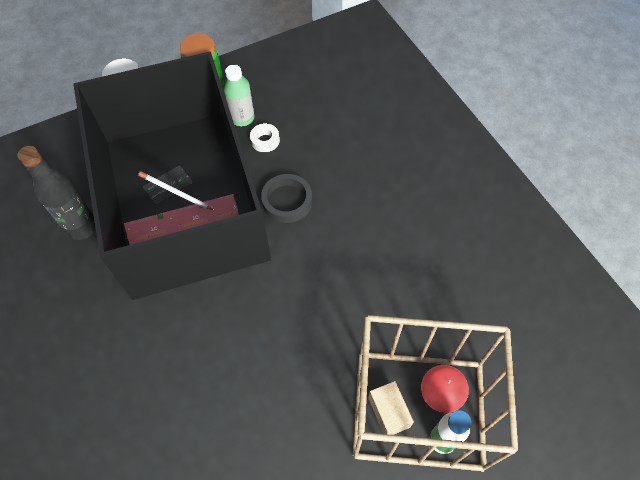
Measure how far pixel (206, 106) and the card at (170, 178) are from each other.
17.5 cm
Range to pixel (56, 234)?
111.8 cm
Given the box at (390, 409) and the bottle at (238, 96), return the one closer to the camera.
the box
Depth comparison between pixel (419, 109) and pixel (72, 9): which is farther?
pixel (72, 9)
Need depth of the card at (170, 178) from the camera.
117.3 cm
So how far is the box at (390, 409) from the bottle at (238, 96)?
66.5 cm
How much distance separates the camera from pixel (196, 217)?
103.5 cm
